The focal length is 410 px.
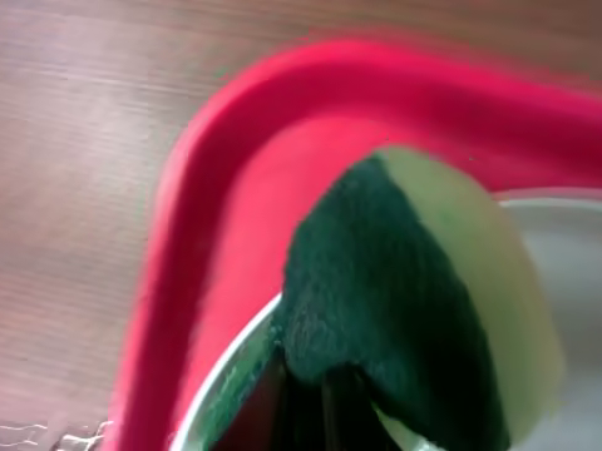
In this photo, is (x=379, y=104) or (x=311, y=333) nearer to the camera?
(x=311, y=333)

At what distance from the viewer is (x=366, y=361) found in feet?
0.273

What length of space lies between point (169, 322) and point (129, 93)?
6.7cm

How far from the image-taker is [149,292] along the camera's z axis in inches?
4.07

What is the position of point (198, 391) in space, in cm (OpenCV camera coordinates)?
(-3.0, 4.8, 11.8)

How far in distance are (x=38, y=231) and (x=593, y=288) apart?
162 mm

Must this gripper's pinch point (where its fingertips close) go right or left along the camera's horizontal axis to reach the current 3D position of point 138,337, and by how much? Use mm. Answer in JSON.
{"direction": "left", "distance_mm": 43}

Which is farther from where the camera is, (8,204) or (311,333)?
(8,204)

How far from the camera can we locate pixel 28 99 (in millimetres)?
119

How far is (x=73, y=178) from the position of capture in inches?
4.74

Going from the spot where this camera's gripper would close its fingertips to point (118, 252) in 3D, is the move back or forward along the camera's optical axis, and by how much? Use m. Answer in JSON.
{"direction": "forward", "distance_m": 0.026}

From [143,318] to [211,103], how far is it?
0.205 feet

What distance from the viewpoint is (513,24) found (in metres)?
0.114

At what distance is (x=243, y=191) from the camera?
115 millimetres

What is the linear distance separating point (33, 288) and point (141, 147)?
54 mm

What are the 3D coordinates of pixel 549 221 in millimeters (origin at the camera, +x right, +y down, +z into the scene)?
(68, -1, 109)

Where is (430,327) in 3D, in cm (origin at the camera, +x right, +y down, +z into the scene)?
(2.7, 2.1, 8.3)

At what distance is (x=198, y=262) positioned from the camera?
0.374 ft

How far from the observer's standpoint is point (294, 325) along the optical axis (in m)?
0.081

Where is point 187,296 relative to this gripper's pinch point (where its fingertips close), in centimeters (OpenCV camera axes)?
(-3.3, -1.4, 1.9)

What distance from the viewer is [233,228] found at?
0.381 feet

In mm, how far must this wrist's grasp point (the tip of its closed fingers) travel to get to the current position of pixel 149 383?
46

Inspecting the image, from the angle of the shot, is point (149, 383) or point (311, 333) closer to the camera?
point (311, 333)

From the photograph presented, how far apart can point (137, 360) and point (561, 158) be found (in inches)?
4.98

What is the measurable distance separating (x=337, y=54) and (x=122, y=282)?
88mm
